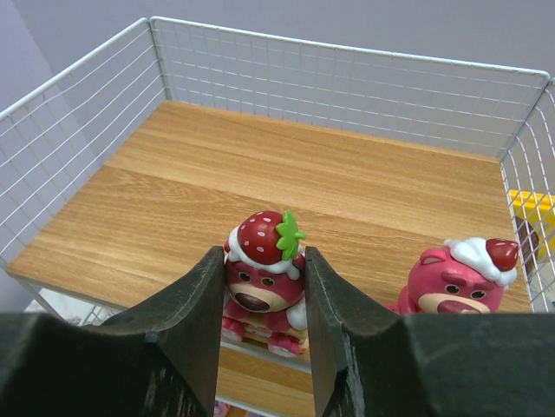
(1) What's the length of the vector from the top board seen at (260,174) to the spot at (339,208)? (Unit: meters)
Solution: 0.063 m
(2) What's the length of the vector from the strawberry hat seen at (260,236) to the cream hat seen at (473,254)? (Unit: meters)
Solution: 0.084 m
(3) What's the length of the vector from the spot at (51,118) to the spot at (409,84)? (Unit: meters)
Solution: 0.646 m
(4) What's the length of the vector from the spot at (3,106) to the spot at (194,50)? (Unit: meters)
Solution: 0.458 m
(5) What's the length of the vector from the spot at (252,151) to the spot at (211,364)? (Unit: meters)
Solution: 0.185 m
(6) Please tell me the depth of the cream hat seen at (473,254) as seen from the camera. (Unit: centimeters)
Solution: 13.3 cm
